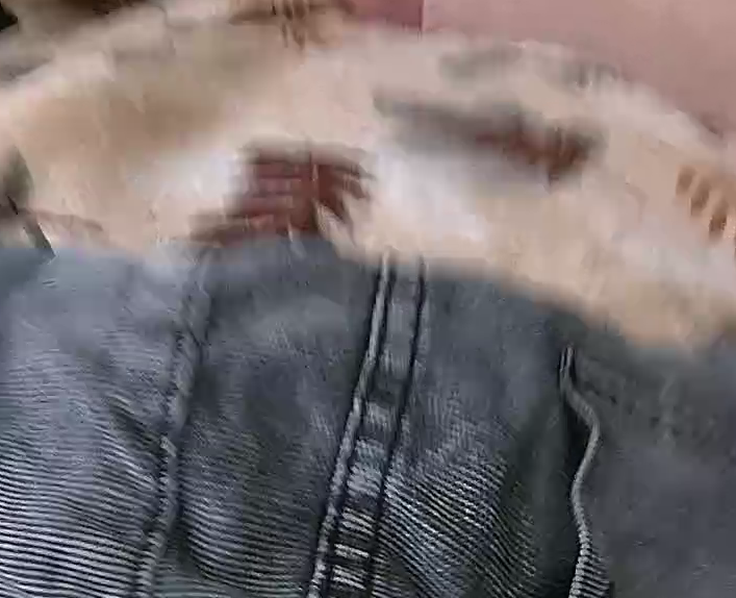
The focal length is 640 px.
the point at <660, 294> camera range (centimetres): 25.8
the point at <298, 334> observed depth (centimetres): 13.0
spatial distance the point at <660, 294> to the point at <175, 160> (centimetres): 21.2
the point at <566, 143> camera distance (centimetres): 36.7
farther from lens, the point at <112, 418> or the point at <493, 132>: point at <493, 132>
the point at <175, 160> range from camera (centimetres): 25.9
